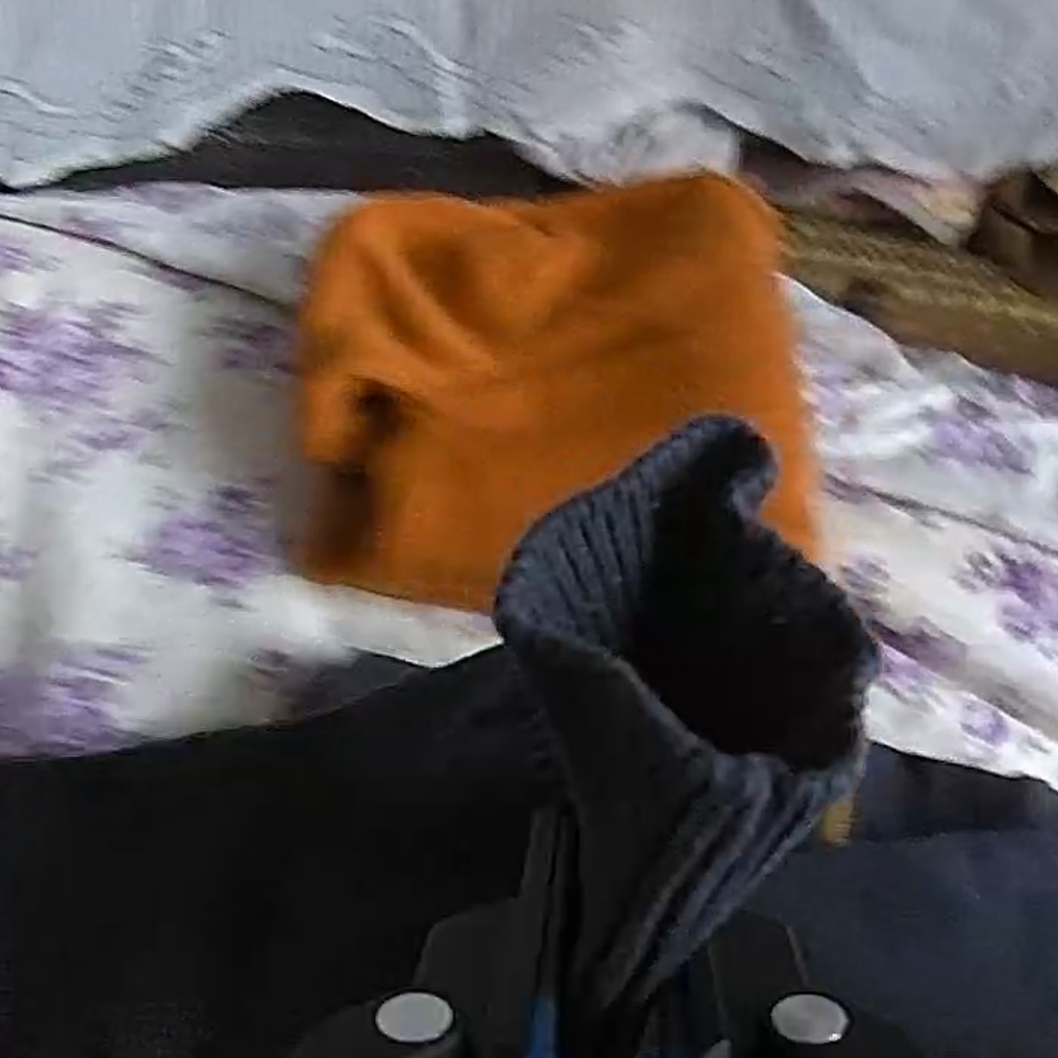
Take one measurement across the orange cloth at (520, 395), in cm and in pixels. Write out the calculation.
True size ≈ 16.1 cm
Edge pixels: (301, 410), (797, 378)
Size in the image = √((797 − 301)² + (410 − 378)²) = 497 px
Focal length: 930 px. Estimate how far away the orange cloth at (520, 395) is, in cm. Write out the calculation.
Distance = focal length × true size ÷ size in the image = 930 × 16.1 ÷ 497 = 30.1 cm
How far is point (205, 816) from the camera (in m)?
0.206
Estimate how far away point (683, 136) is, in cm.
46.7
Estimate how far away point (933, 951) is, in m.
0.226
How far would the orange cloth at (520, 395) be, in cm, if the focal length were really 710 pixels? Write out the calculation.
Distance = focal length × true size ÷ size in the image = 710 × 16.1 ÷ 497 = 23.0 cm
